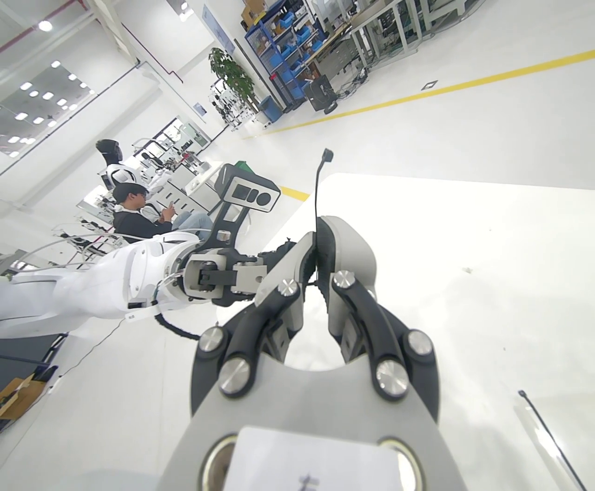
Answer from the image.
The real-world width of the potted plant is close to 46 centimeters.
